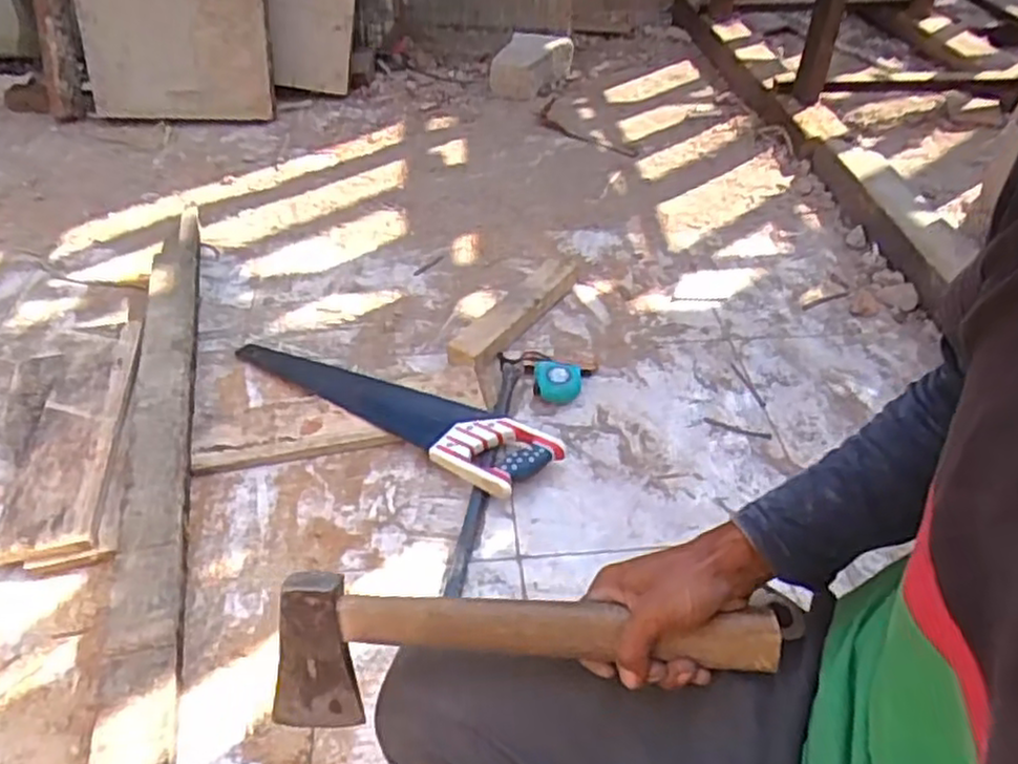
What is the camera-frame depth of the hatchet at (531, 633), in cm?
51.5
